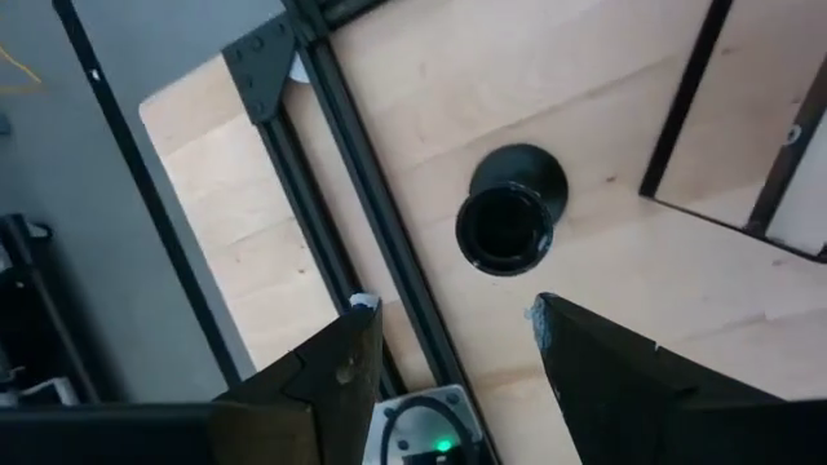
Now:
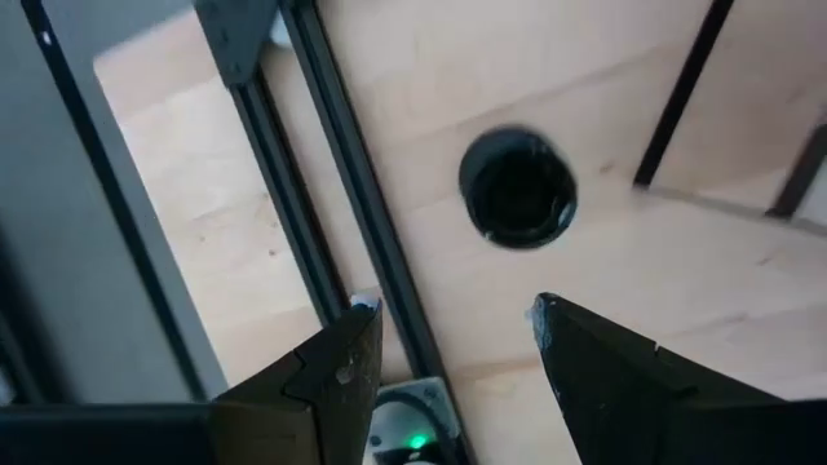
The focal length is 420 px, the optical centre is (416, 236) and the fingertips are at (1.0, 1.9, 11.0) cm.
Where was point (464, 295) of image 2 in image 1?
[481, 304]
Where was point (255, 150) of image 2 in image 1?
[280, 178]
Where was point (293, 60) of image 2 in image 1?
[312, 95]
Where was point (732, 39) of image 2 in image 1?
[730, 44]
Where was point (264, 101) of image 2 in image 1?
[287, 133]
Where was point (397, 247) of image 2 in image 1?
[414, 262]
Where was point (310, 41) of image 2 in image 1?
[326, 77]
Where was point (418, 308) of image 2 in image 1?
[437, 317]
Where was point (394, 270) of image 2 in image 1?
[413, 283]
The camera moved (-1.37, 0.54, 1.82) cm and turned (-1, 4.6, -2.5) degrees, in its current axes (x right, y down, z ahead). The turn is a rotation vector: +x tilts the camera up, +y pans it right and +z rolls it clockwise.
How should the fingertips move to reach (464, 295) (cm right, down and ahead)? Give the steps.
Same point in image 1: (481, 304)
Lens distortion: small
Without the rotation = (481, 304) rotated by (1, -4.6, 2.5) degrees = (444, 298)
Shift in x = 444 - 464 = -20 px
Pixels from centre = 444 - 416 = 28 px
Depth = (focal length * move right - pixels from centre * move ahead) / shift = (420 * (-1.37) - 28 * 1.82) / (-20) = (-575.4 - 50.96) / (-20) = -626.36 / (-20) = 31.3 cm
Right of the camera = (x - centre x) * depth / focal length = (464 - 416) * 31.3 / 420 = 3.6 cm
Down from the camera = (y - centre y) * depth / focal length = (295 - 236) * 31.3 / 420 = 4.4 cm
From the fingertips = (right, down, depth) - fingertips = (3.6, 4.4, 31.3) - (1.0, 1.9, 11.0) = (2.6, 2.5, 20.3) cm
Would closing now pinch that exact spot? no
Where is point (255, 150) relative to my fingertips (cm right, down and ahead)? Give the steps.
Same point in image 1: (280, 178)
Lens distortion: small
Without the rotation = (280, 178) rotated by (1, -4.6, 2.5) degrees = (244, 162)
Shift in y = 162 - 150 = 12 px
Pixels from centre = 162 - 236 = -74 px
Depth = (focal length * move down - pixels from centre * move ahead) / shift = (420 * 0.54 - (-74) * 1.82) / 12 = (226.8 - (-134.68)) / 12 = 361.48 / 12 = 30.1 cm
Right of the camera = (x - centre x) * depth / focal length = (255 - 416) * 30.1 / 420 = -11.5 cm
Down from the camera = (y - centre y) * depth / focal length = (150 - 236) * 30.1 / 420 = -6.2 cm
From the fingertips = (right, down, depth) - fingertips = (-11.5, -6.2, 30.1) - (1.0, 1.9, 11.0) = (-12.5, -8.1, 19.1) cm
Would closing now pinch that exact spot? no
